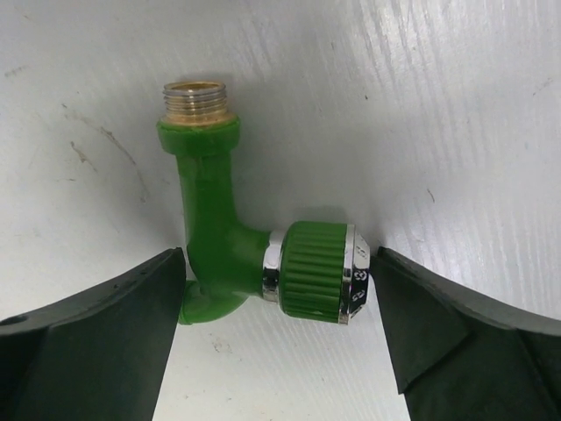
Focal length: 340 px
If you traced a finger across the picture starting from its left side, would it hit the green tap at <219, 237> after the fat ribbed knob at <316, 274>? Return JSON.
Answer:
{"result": "no"}
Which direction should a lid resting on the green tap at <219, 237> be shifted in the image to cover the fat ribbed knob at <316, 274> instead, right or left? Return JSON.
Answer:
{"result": "right"}
